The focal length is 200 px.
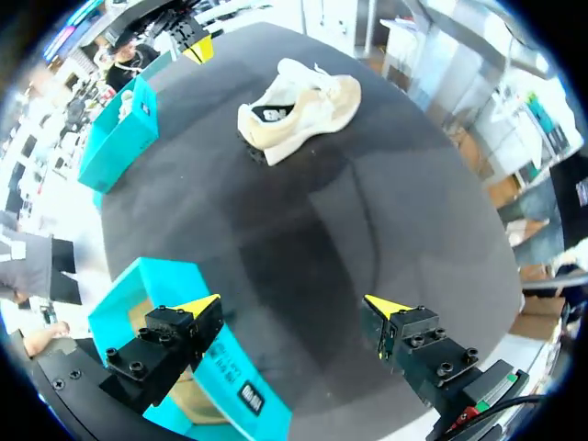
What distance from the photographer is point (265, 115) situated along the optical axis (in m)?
0.29

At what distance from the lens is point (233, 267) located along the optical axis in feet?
1.07

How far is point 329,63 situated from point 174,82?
60.4 centimetres

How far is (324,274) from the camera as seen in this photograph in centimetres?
30.8

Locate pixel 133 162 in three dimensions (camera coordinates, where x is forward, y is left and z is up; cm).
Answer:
(43.4, 49.7, 19.7)

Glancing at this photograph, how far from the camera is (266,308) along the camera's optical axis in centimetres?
30.6

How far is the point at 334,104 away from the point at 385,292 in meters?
0.35

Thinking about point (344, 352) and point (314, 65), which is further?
point (314, 65)

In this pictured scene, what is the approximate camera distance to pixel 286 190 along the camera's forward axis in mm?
346

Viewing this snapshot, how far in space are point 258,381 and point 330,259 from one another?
0.846 ft

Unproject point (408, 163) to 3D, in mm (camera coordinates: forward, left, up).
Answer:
(329, -234, 123)

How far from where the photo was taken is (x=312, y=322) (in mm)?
292

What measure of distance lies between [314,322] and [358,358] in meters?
0.11

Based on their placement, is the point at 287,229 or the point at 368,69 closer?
the point at 287,229

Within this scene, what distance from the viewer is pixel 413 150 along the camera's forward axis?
1.096ft

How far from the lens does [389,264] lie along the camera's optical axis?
0.30m

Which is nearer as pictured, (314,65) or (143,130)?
(143,130)
